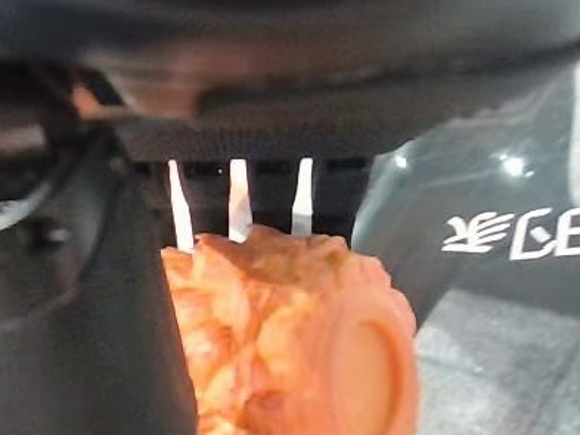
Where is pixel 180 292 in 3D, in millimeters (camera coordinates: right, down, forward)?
(-25, 17, 99)

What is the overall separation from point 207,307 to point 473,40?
0.220ft

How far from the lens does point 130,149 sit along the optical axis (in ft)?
0.255

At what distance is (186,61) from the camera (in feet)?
0.152

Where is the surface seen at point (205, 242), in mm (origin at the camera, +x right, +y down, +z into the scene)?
(-21, 6, 107)

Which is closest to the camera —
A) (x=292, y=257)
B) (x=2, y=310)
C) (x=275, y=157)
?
(x=2, y=310)

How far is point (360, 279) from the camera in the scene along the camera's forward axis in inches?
4.10

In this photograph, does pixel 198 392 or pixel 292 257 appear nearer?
pixel 198 392

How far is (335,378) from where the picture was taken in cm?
8.8

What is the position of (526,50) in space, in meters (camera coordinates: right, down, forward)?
(0.024, -0.017, 0.053)

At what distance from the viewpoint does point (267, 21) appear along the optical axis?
45 millimetres

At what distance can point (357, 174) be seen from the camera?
0.355 feet

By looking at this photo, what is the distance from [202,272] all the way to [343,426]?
1.78 inches

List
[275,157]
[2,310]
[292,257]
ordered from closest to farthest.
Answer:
[2,310] → [275,157] → [292,257]

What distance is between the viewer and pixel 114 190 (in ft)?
0.151

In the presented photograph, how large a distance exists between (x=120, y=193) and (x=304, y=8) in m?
0.026

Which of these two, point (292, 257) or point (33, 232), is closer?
point (33, 232)

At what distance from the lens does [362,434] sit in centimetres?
9.1

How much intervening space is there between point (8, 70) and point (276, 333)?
63 mm

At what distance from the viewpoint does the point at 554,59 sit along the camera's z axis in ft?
0.182

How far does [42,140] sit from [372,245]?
0.194 metres

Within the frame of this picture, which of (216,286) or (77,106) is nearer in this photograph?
(77,106)

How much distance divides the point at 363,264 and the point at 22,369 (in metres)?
0.082
